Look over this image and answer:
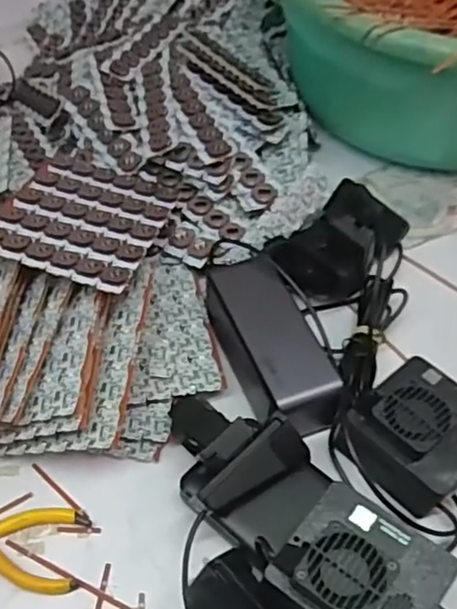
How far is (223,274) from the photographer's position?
45.4 centimetres

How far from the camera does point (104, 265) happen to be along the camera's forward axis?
41.6 centimetres

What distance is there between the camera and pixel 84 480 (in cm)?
39.8

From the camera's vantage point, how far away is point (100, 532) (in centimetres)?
37.5

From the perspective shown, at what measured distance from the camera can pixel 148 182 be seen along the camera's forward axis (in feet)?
1.718

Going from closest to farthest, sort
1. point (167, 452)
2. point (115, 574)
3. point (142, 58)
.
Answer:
point (115, 574) < point (167, 452) < point (142, 58)

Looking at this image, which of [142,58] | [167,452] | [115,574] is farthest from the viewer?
[142,58]

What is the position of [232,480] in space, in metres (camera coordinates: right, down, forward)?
(0.003, 0.104, 0.344)

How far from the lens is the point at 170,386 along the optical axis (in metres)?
0.429

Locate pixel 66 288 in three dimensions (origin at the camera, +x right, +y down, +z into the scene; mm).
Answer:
(-115, -10, 425)

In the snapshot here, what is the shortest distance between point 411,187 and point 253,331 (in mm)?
260

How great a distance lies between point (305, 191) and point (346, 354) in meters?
0.150

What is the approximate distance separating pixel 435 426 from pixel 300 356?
0.092m

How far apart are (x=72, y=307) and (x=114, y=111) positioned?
0.209 meters

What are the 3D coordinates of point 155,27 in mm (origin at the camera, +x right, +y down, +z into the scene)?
(-75, -257, 631)

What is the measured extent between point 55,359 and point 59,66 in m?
0.366

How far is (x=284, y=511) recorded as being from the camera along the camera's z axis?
1.220 ft

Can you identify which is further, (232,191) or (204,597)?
(232,191)

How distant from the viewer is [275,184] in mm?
526

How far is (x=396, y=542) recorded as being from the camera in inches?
12.25

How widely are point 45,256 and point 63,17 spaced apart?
17.70 inches

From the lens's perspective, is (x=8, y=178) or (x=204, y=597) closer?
(x=204, y=597)

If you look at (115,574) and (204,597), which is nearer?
(204,597)
